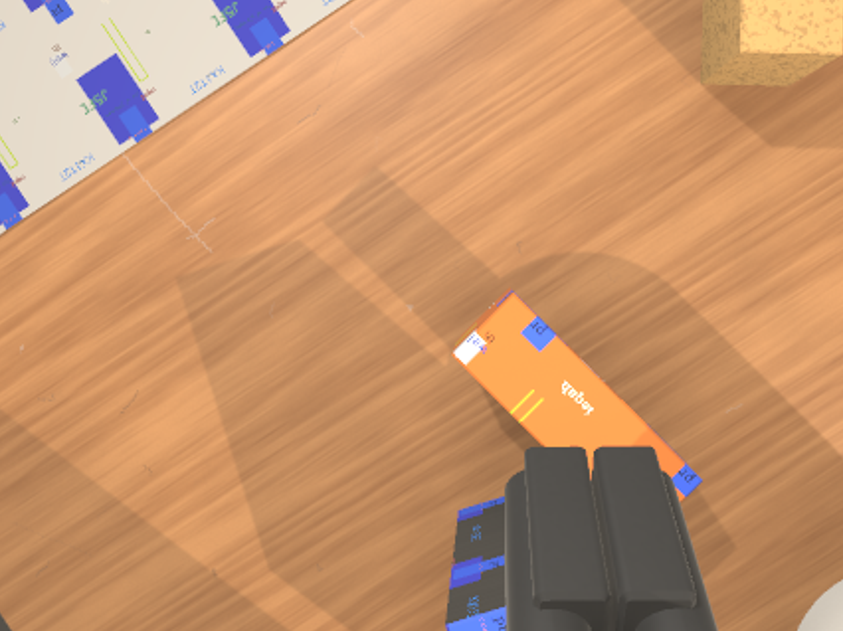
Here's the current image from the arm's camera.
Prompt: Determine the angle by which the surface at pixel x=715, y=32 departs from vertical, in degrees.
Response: About 0°.

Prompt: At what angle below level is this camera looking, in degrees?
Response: About 83°.

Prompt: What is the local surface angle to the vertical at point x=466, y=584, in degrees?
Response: About 0°.

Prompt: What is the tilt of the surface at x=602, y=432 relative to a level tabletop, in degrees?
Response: About 0°.

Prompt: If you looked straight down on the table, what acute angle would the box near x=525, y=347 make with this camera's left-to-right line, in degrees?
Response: About 45°.

